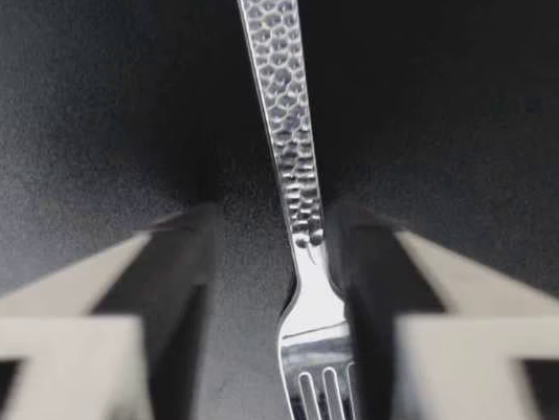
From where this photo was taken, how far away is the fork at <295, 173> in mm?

160 millimeters

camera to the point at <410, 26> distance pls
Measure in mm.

151 millimeters

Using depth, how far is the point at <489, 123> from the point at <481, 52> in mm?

18 millimeters

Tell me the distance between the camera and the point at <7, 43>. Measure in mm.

144 millimeters

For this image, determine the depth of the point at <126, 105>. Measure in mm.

152 millimeters

